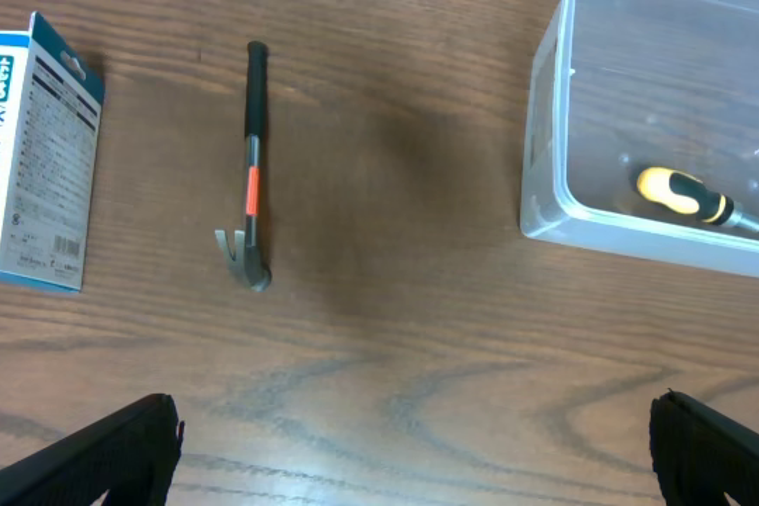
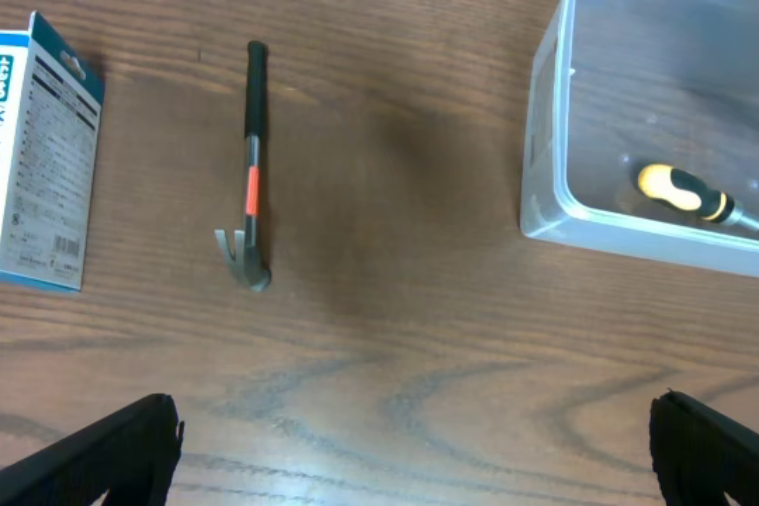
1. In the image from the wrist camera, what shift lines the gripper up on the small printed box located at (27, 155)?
0.217 m to the left, 0.013 m up
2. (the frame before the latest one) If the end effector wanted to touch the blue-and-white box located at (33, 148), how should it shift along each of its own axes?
0.217 m to the left, 0.015 m up, 0.176 m forward
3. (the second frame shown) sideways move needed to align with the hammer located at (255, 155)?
0.121 m to the left
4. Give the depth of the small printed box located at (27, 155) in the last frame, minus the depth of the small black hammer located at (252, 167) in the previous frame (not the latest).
-0.064 m
